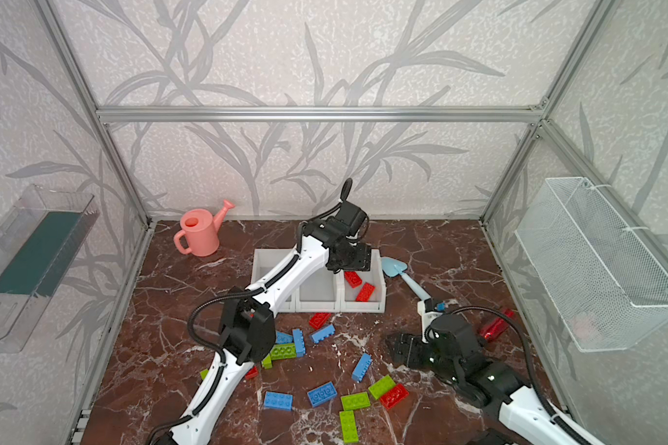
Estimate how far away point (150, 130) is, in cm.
101.7
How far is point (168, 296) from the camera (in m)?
1.041
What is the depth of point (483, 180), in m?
1.158
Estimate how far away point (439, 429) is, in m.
0.808
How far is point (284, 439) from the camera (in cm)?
79.8
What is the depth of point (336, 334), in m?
0.953
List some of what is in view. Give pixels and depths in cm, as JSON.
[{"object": "blue lego right tilted", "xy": [364, 361], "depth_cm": 87.9}, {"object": "red lego near bin", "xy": [318, 320], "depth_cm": 96.0}, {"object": "blue lego", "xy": [329, 330], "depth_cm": 93.8}, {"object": "blue lego", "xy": [272, 400], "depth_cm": 83.5}, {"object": "green lego bottom upright", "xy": [347, 418], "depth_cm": 81.0}, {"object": "blue lego upright", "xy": [297, 336], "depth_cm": 93.5}]
